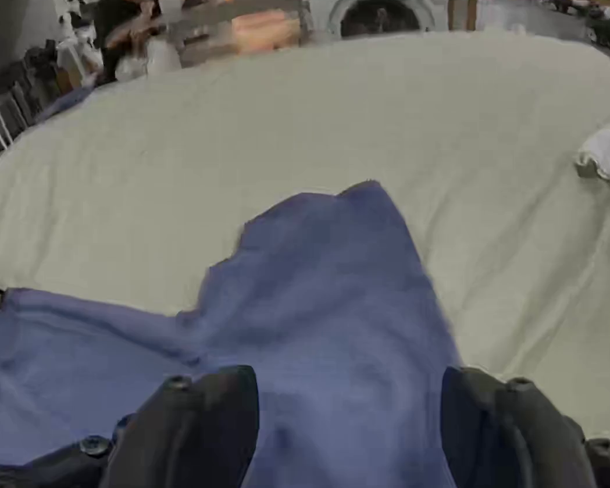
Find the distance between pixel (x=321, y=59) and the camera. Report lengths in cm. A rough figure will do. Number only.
69
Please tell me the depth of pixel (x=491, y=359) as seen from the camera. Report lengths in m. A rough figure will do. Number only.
0.19
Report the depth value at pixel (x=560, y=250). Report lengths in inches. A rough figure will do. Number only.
9
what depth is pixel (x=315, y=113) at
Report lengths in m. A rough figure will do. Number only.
0.48
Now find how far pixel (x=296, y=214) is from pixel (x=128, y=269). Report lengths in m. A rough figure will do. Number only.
0.19
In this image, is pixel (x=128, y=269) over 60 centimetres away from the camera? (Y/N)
N
